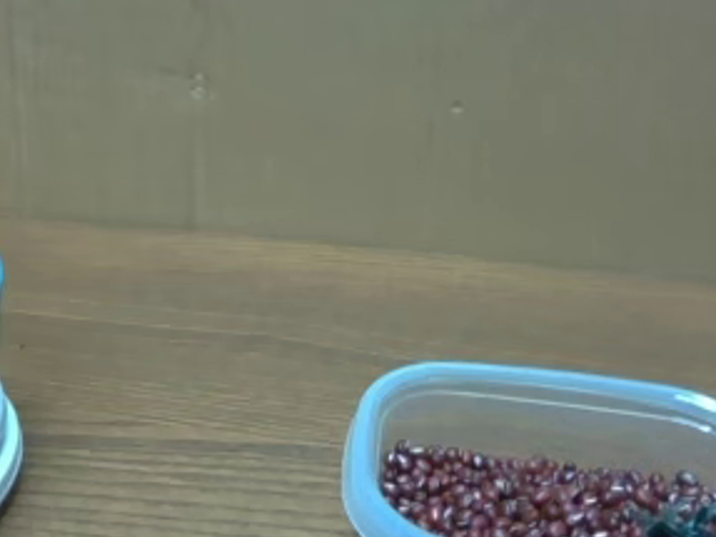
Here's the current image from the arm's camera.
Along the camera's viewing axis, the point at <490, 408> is 34 cm out.
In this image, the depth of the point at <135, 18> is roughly 58 cm.
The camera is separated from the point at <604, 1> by 55 cm.
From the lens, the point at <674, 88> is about 57 cm away.
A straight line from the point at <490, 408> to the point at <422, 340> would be 16 cm long.
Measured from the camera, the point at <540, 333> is 53 cm away.
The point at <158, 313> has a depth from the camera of 51 cm.
